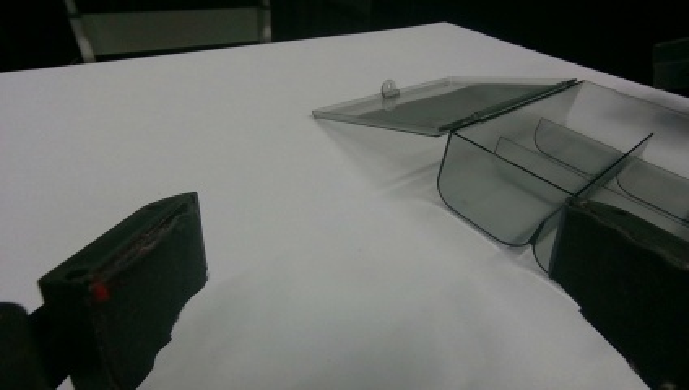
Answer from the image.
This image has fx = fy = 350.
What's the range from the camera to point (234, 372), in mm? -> 124 mm
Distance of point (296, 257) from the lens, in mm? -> 168 mm
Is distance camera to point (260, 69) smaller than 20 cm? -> No
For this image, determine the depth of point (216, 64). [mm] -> 359 mm
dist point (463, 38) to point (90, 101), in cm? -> 49.9 cm
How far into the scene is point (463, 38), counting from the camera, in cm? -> 54.4 cm
